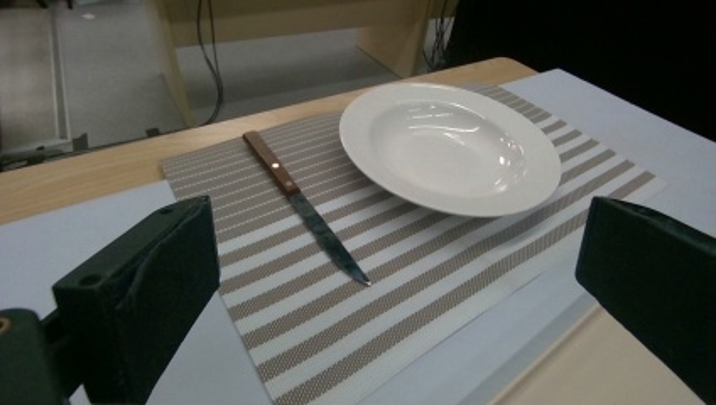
* **camera depth of point 578,336:** 10 inches.
* **point 257,56 depth from viewpoint:** 82 inches.
* **camera range gap the white deep plate @ 448,144 over the knife @ 304,206:** 3 inches.
* **measured depth of the brown-and-white striped placemat @ 279,336:** 9 inches.
* **point 196,54 distance to camera:** 78 inches.
* **the knife @ 304,206 → the white deep plate @ 448,144 length:** 7 inches.
* **depth reading for point 380,205:** 13 inches.
